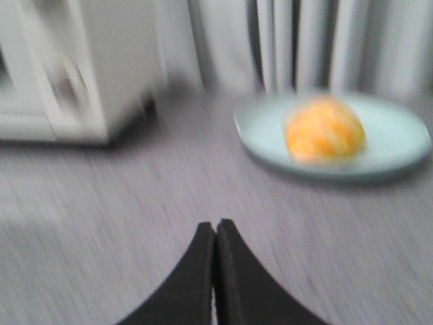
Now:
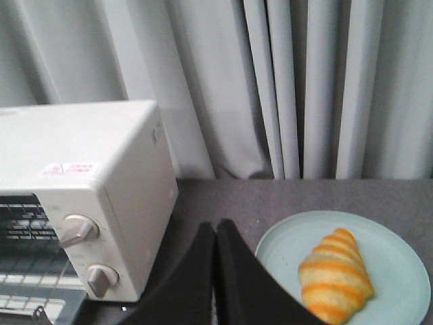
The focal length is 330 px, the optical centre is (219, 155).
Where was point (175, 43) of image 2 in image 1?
out of view
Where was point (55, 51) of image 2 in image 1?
out of view
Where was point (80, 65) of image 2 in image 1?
out of view
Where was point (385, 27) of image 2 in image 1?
out of view
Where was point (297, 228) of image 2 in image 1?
[286, 116]
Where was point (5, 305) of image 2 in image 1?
out of view
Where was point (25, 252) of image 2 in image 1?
out of view
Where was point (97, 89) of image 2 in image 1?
out of view
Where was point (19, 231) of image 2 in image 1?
out of view
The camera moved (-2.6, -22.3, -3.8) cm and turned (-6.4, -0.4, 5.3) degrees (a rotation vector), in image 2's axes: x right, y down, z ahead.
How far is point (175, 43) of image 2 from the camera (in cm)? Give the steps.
Same point in image 1: out of view, so can't triangulate
Estimated depth ≈ 55.4 cm
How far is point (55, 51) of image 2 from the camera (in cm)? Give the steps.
Same point in image 1: out of view, so can't triangulate
Estimated depth ≈ 55.1 cm
